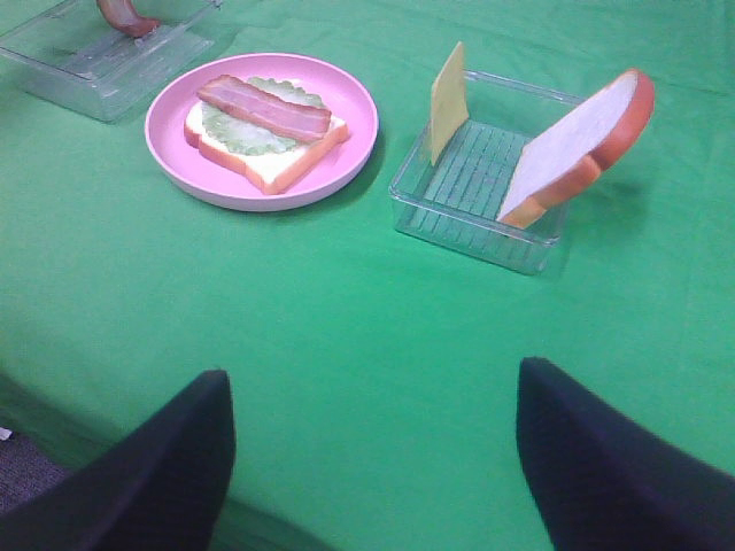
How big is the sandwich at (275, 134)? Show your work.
Actual size ≈ 13.0 cm
Opposite edges: (200, 88), (318, 161)
Size in pixels = √((318 - 200)² + (161 - 88)²) = 139 px
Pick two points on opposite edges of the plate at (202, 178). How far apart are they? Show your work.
Actual size ≈ 20.1 cm
Opposite edges: (145, 132), (377, 132)
Size in pixels = 377 - 145 = 232 px
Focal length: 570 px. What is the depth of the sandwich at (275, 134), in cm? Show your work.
Distance from the camera = focal length × actual size / size in pixels = 570 × 13.0 / 139 = 53.3 cm
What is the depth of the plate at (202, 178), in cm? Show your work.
Distance from the camera = focal length × actual size / size in pixels = 570 × 20.1 / 232 = 49.4 cm
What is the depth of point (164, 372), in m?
0.385
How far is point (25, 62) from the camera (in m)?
0.558
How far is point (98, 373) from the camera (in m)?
0.384
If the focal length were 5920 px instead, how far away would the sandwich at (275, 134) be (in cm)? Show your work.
Distance from the camera = focal length × actual size / size in pixels = 5920 × 13.0 / 139 = 553.7 cm
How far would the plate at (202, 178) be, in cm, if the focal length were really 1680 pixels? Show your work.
Distance from the camera = focal length × actual size / size in pixels = 1680 × 20.1 / 232 = 145.6 cm
